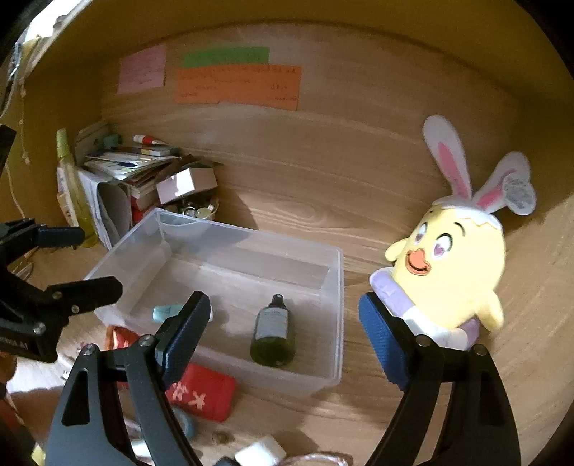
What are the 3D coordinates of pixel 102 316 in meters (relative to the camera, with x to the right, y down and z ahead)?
(-0.206, 0.090, 0.179)

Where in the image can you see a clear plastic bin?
[333, 304]

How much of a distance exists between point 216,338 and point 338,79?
34.6 cm

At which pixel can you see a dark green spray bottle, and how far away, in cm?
(272,329), 19.1 cm

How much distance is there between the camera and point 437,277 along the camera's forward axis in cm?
18.3

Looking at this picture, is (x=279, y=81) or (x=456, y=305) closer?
(x=456, y=305)

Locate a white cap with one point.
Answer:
(210, 313)

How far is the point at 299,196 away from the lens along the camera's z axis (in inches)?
13.16

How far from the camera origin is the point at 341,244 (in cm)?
35.6

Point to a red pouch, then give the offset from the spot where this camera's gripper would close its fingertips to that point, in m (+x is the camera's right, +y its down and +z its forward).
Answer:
(204,394), offset (-0.072, 0.106, 0.026)

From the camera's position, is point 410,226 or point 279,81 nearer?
point 279,81

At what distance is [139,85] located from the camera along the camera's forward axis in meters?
0.280

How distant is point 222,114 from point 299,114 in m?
0.118

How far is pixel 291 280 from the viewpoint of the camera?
0.979 ft

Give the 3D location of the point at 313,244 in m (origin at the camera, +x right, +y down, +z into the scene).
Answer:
(0.035, 0.008, 0.260)

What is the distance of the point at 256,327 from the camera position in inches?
8.03

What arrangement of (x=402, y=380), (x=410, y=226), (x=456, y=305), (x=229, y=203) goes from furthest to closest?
(x=229, y=203), (x=410, y=226), (x=456, y=305), (x=402, y=380)

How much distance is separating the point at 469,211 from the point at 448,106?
144 mm

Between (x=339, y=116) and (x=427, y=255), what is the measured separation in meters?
0.201

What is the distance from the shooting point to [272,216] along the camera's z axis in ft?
1.196

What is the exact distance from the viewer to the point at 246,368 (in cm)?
13.8
